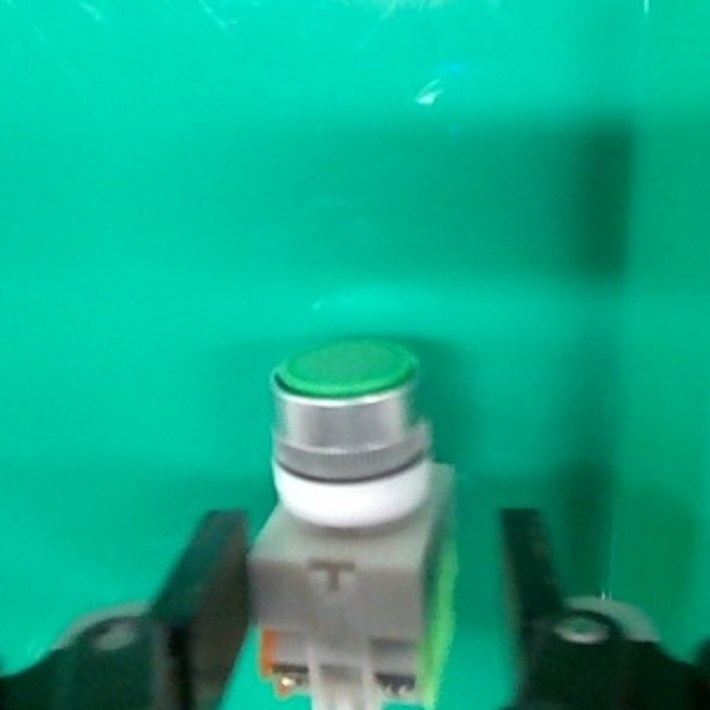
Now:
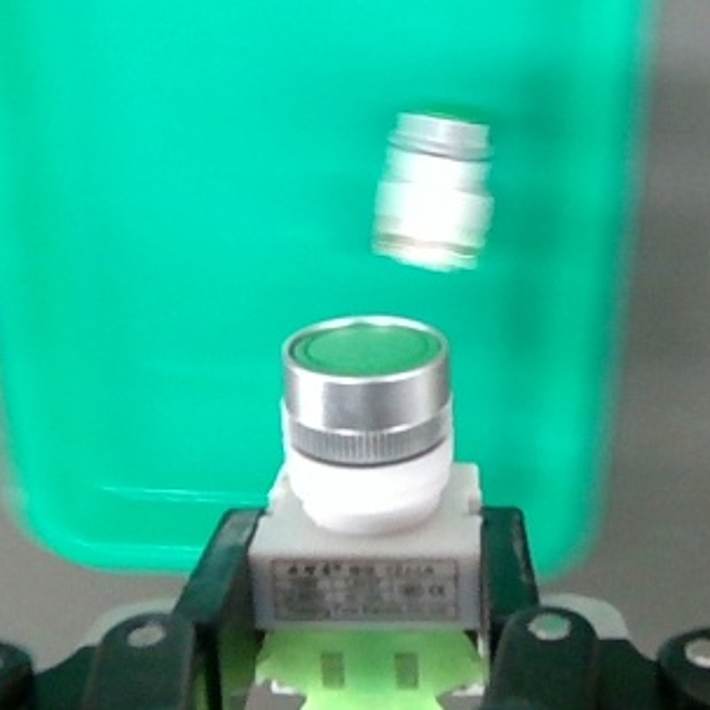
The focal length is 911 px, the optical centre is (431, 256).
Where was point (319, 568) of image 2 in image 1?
moved
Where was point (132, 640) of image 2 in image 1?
on the gripper
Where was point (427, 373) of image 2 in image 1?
moved
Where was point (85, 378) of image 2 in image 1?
out of view
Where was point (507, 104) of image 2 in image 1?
[524, 342]
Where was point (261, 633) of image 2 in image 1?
on the gripper
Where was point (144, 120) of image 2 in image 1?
out of view
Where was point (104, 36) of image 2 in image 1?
out of view
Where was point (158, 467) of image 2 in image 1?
out of view
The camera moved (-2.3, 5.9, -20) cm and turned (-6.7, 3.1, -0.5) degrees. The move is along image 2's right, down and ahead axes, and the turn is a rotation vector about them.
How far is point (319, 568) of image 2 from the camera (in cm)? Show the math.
Match in image 1: it moved, so can't triangulate
Depth ≈ 14.1 cm
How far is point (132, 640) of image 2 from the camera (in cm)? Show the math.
Match in image 1: it moves with the camera, so can't triangulate
Depth ≈ 11.5 cm
